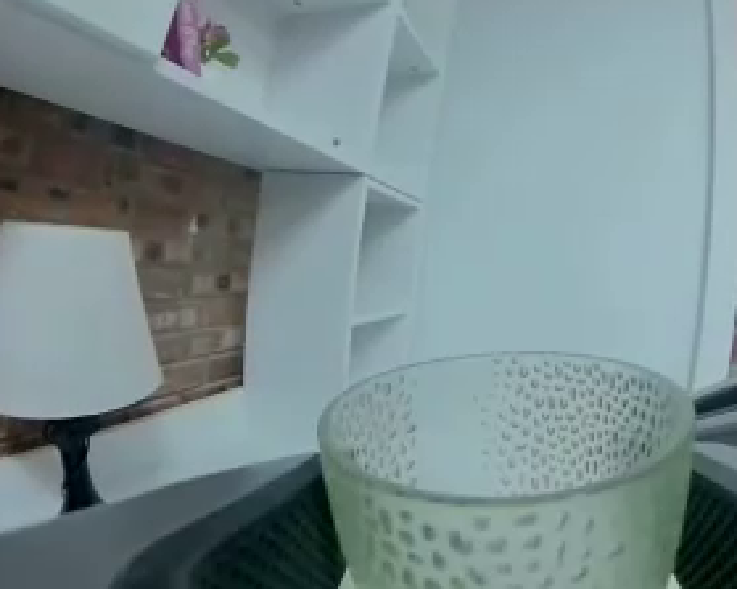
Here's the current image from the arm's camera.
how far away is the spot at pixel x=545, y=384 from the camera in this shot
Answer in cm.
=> 9.2 cm.
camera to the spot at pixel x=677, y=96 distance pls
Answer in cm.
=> 76.5 cm from the camera.
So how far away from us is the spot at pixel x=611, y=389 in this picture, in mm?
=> Around 80 mm.
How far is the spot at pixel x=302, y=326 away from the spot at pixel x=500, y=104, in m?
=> I get 0.767 m.
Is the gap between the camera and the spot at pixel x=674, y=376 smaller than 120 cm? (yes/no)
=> Yes
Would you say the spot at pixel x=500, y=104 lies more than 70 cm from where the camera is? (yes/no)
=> Yes
